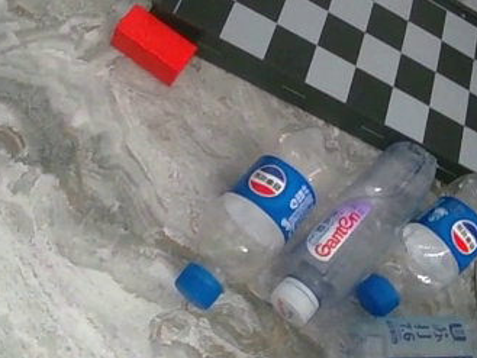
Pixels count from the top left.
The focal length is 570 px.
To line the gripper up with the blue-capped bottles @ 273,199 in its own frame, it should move 0.7 cm to the right and 15.4 cm down.
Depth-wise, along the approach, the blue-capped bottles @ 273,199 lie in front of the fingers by 26.9 cm.
